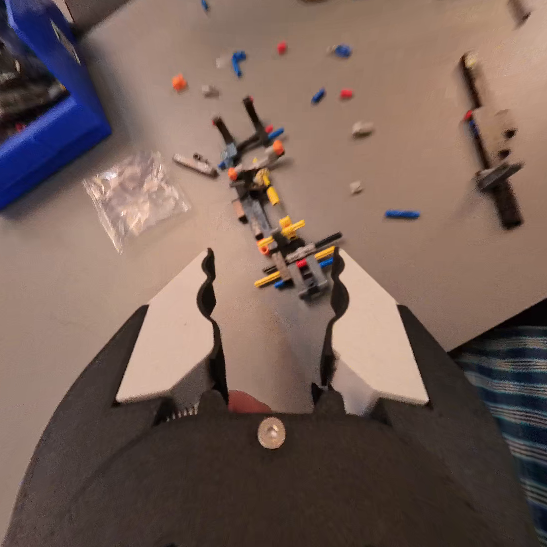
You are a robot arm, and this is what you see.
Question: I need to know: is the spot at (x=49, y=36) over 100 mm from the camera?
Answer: Yes

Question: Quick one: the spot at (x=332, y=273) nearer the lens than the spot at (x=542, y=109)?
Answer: Yes

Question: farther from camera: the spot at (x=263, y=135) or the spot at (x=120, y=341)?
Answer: spot at (x=263, y=135)

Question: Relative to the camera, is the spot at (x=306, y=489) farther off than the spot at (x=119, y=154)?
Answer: No

